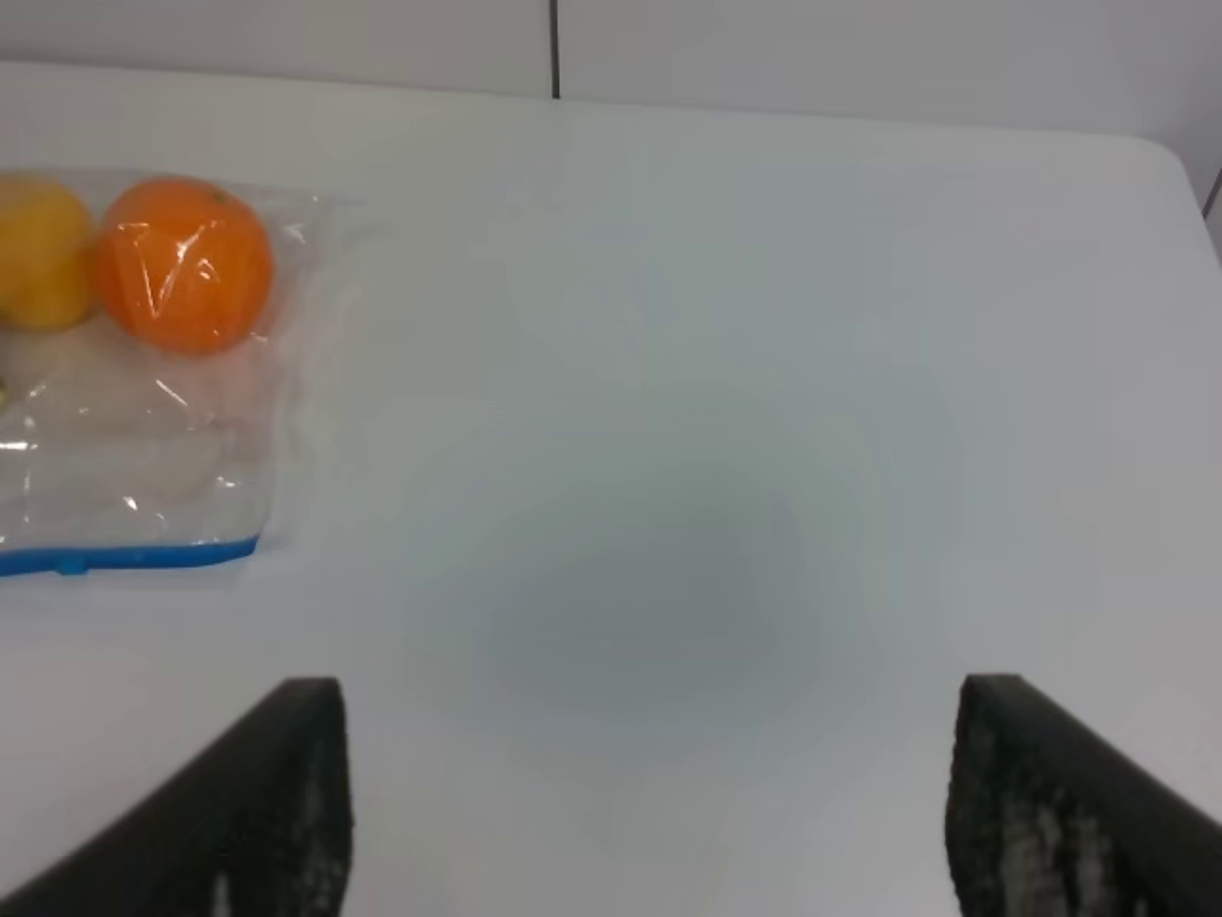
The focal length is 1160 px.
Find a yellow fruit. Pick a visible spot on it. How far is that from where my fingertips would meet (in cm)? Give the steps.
Where the fingertips would meet: at (638, 750), depth: about 12.0 cm
Yellow fruit: at (44, 220), depth: about 49.4 cm
Ahead = object depth - fingertip depth = 49.4 - 12.0 = 37.4 cm
Right of the fingertips: about -24.2 cm
Down from the fingertips: about -13.1 cm
Total distance = sqrt(ahead^2 + right^2 + down^2) = sqrt(37.4^2 + (-24.2)^2 + (-13.1)^2) = 46.4 cm
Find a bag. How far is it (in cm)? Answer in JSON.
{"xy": [146, 287], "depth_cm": 48.7}
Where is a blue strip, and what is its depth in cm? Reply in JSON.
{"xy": [69, 562], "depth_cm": 44.1}
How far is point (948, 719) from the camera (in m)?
0.419
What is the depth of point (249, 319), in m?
0.516
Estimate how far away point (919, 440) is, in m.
0.507
